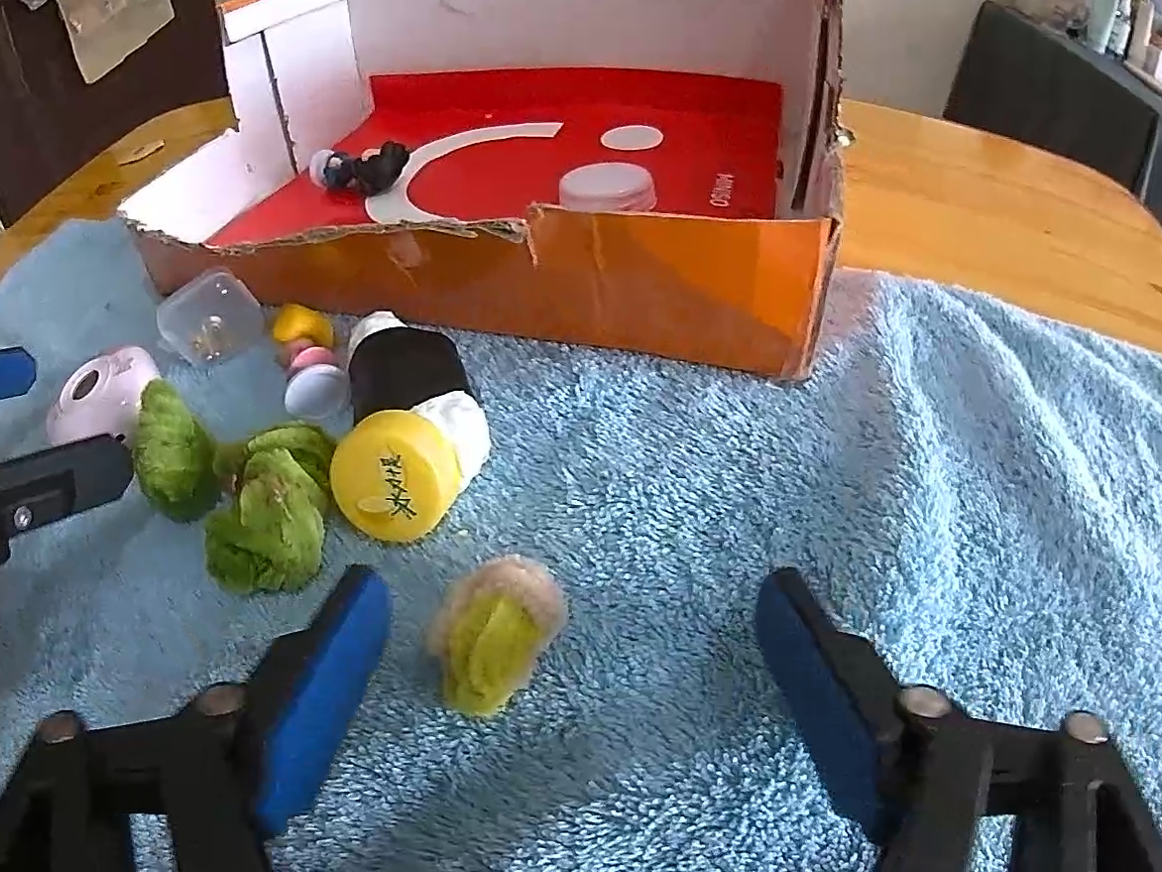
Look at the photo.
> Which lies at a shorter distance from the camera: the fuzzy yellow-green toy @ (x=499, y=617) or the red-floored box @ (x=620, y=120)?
The fuzzy yellow-green toy.
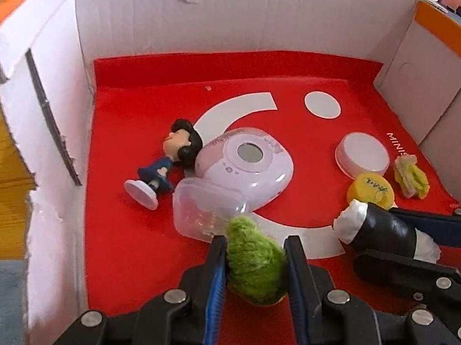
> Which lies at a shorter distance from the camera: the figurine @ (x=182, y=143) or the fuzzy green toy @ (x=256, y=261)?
The fuzzy green toy.
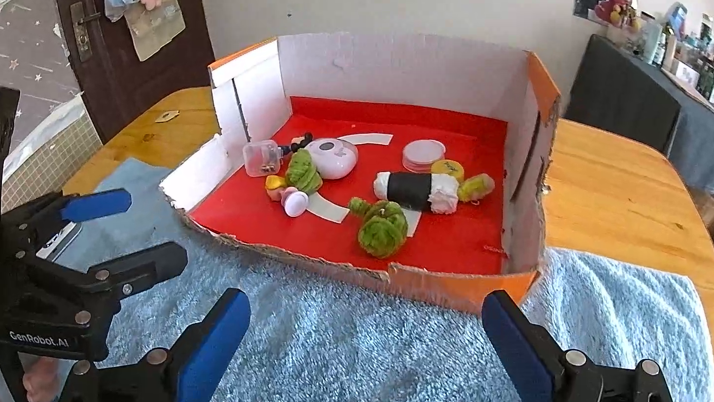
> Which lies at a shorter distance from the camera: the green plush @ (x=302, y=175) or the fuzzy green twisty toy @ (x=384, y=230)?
The fuzzy green twisty toy.
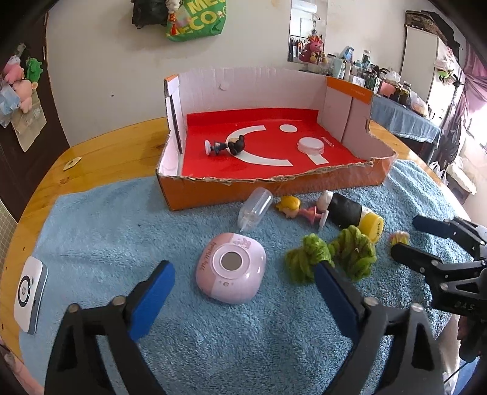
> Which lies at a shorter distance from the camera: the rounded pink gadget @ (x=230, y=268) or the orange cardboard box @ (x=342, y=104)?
The rounded pink gadget.
